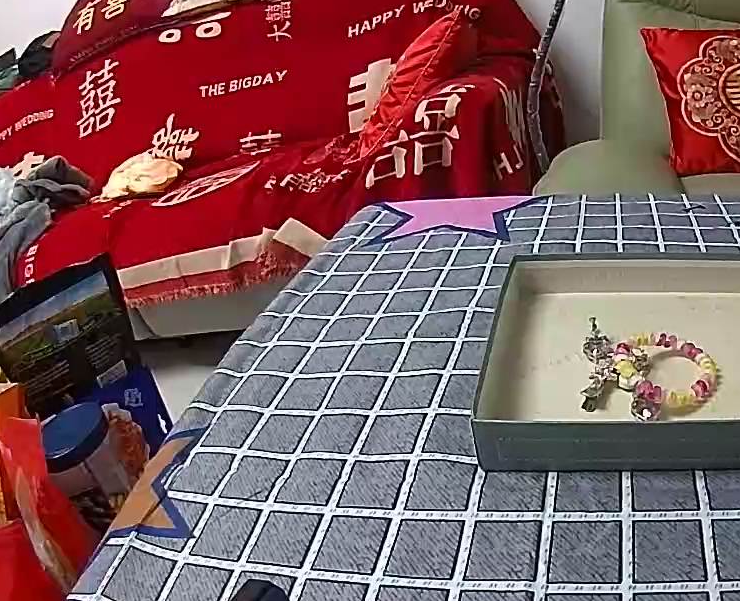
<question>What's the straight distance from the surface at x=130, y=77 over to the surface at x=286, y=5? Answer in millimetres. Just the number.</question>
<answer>626</answer>
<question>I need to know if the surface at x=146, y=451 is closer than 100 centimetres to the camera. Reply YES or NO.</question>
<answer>YES</answer>
